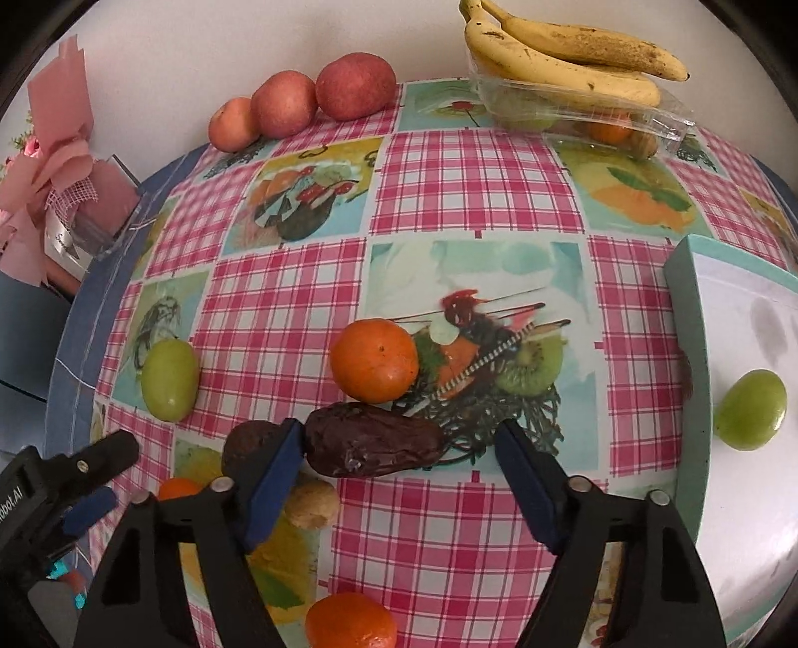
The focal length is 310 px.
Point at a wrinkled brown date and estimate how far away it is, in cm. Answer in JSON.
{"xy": [350, 439], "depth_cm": 10.7}
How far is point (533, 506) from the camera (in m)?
0.072
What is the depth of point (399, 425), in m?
0.112
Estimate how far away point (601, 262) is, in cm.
13.1
